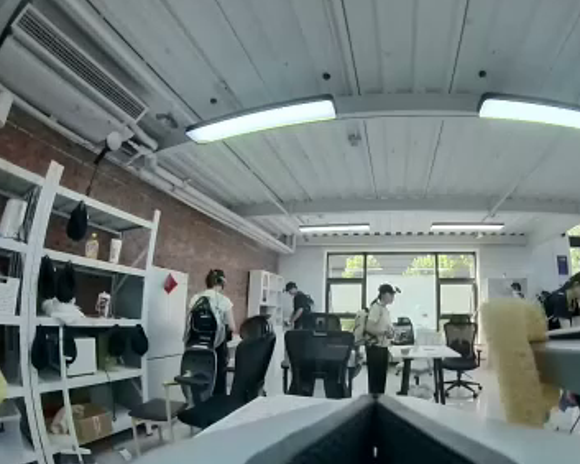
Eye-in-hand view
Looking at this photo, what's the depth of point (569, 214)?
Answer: 2.166 m
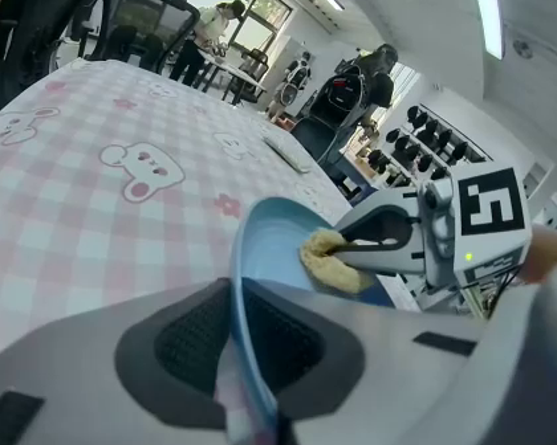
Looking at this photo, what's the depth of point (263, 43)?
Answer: 3.224 m
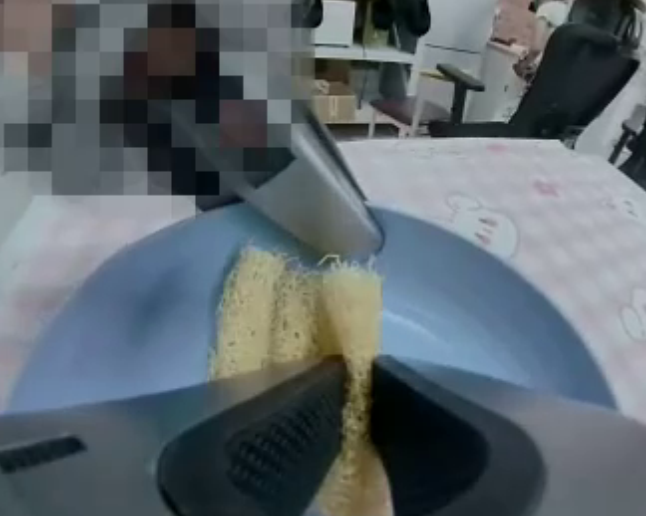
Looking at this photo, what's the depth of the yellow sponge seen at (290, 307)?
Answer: 0.123 m
